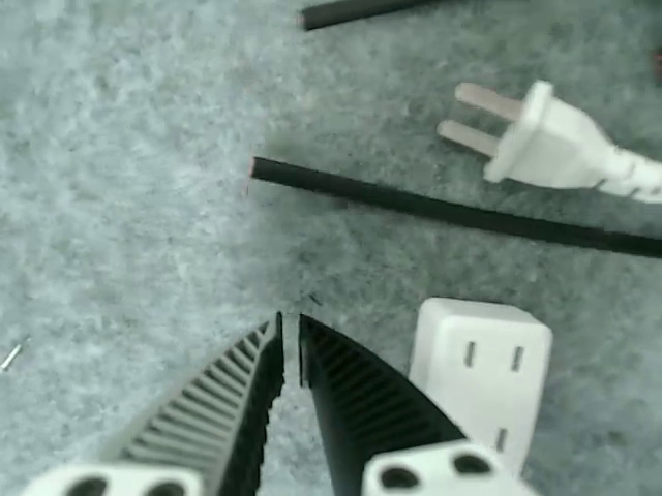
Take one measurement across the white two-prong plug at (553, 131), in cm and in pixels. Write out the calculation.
True span ≈ 2.0 cm
Edges: (547, 186), (558, 99)
Span in pixels = √((558 - 547)² + (186 - 99)²) = 88 px
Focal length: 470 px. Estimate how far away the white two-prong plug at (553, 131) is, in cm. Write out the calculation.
Distance from the camera = focal length · true span / span in pixels = 470 · 2.0 / 88 = 10.7 cm
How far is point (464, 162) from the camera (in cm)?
12.5
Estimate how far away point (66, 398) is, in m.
0.135
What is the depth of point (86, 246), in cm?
12.6
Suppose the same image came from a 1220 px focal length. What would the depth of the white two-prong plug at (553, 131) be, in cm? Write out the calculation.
Distance from the camera = focal length · true span / span in pixels = 1220 · 2.0 / 88 = 27.7 cm
